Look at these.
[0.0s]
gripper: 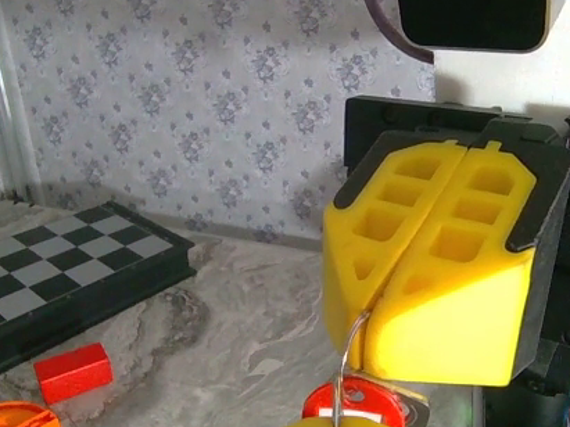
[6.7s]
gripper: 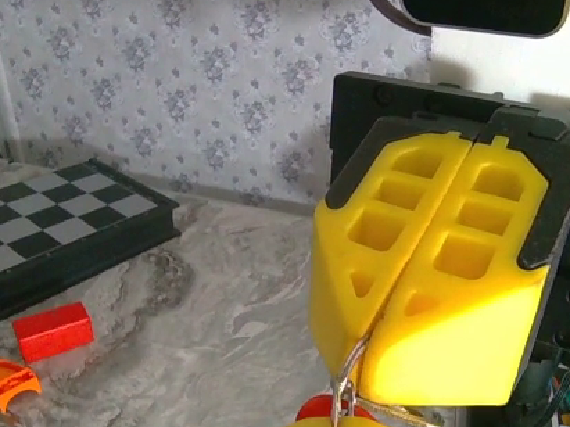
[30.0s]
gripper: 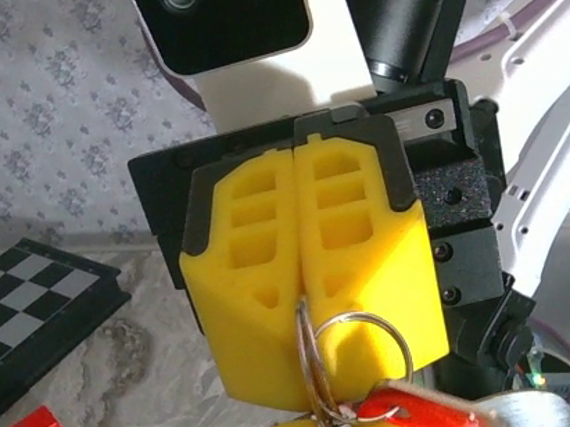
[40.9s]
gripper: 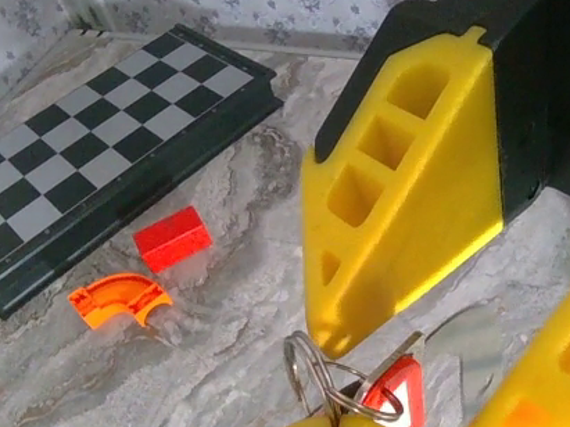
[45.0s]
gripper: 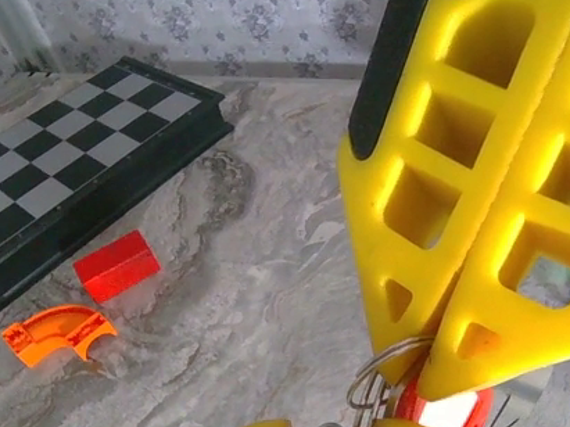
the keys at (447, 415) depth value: 0.098 m.
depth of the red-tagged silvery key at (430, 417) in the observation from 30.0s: 0.088 m.
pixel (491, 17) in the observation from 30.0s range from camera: 0.619 m.
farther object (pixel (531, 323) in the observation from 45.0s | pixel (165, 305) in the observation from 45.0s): Pixel (165, 305) in the observation from 45.0s.
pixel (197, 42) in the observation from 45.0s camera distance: 0.764 m.
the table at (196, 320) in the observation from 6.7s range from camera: 0.544 m.
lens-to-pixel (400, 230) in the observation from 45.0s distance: 0.081 m.
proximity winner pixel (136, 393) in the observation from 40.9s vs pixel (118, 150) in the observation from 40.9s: Pixel (136, 393) in the observation from 40.9s.
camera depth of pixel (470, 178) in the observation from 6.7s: 0.119 m.
